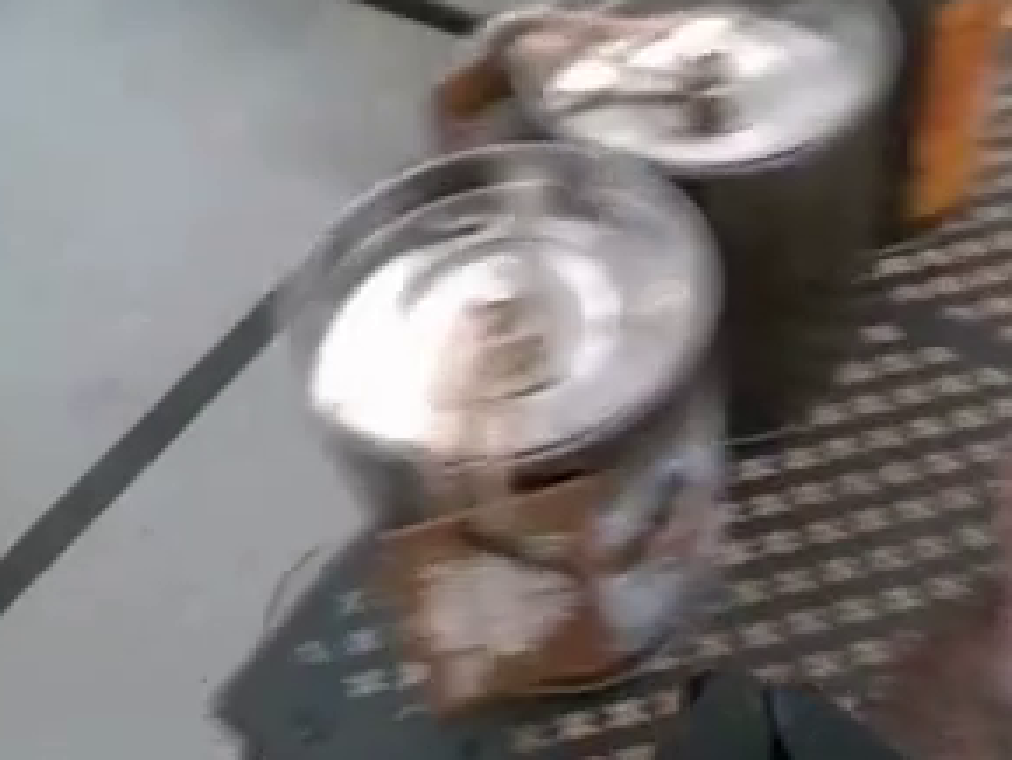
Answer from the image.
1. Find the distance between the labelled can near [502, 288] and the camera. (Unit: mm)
206
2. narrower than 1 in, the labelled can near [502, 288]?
no
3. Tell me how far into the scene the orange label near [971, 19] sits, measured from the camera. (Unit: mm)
264
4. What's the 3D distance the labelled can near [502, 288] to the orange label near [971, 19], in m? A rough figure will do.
0.14
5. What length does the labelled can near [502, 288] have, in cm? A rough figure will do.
11
